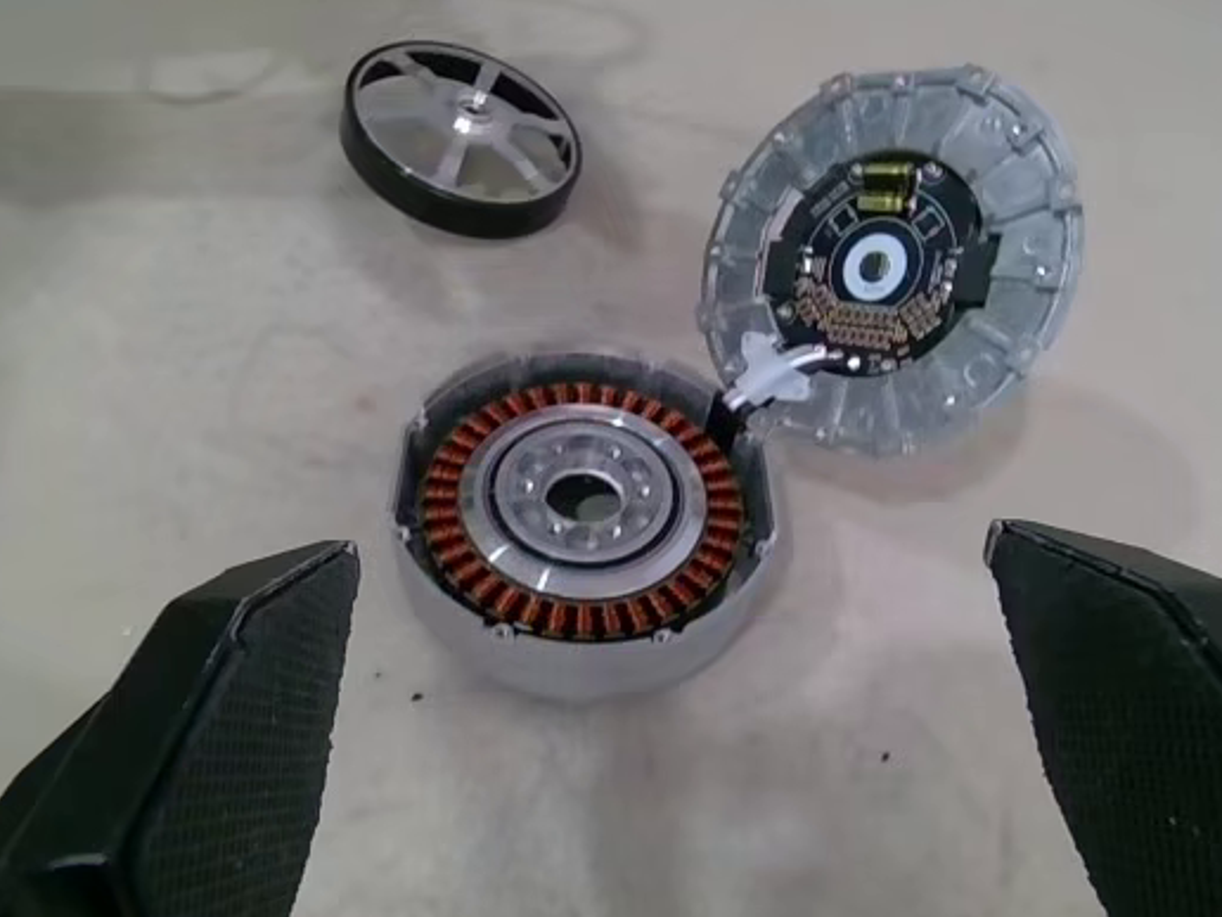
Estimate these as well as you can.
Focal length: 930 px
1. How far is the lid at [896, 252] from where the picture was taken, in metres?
0.220 metres.
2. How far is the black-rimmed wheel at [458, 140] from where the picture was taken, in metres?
0.311 metres.
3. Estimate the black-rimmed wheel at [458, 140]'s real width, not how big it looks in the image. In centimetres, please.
About 8.1 centimetres.
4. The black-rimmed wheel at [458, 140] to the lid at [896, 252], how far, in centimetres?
Around 16.0 centimetres, point to point.
